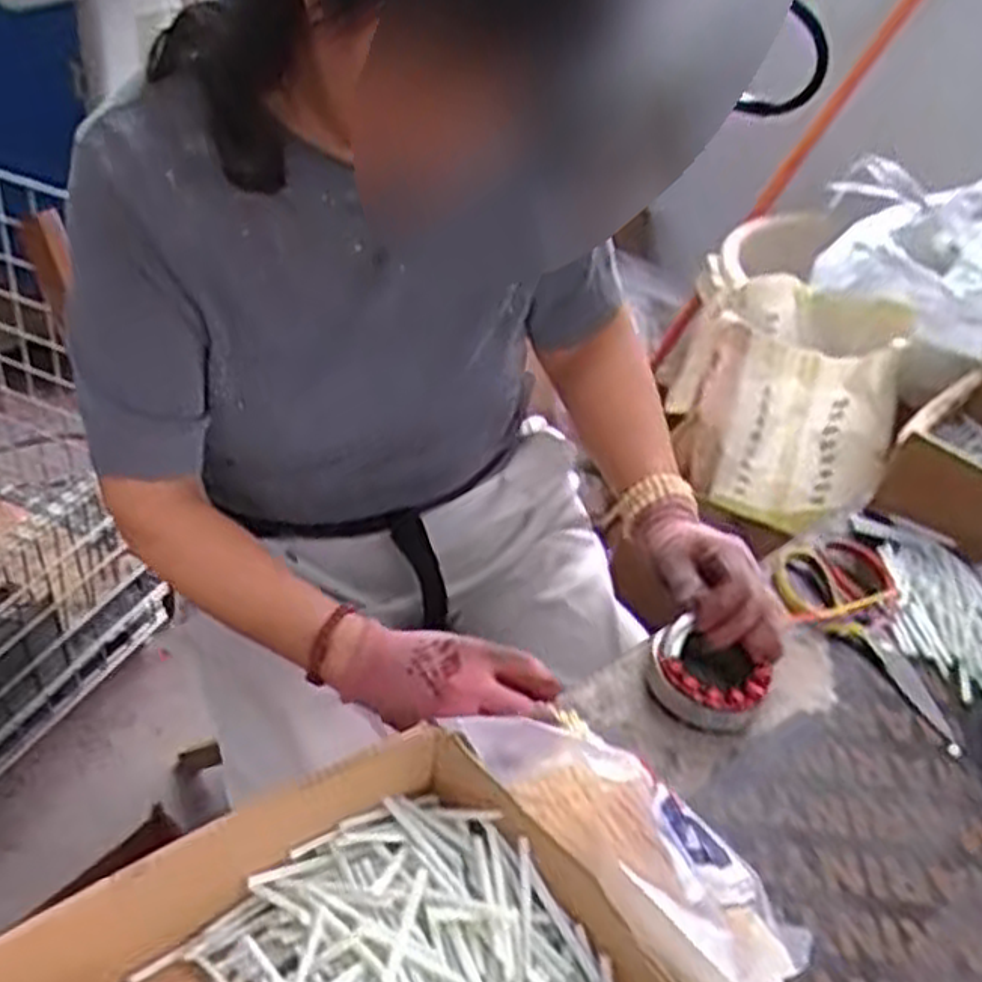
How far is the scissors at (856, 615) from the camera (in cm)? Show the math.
Opposite edges: (773, 583), (960, 746)
Real span parallel to the image plane: about 20.2 cm
Span in the image = sqrt((960 - 773)^2 + (746 - 583)^2) = 248 px
Focal length: about 1040 px
Depth = focal length * real span / span in the image = 1040 * 20.2 / 248 = 84.7 cm
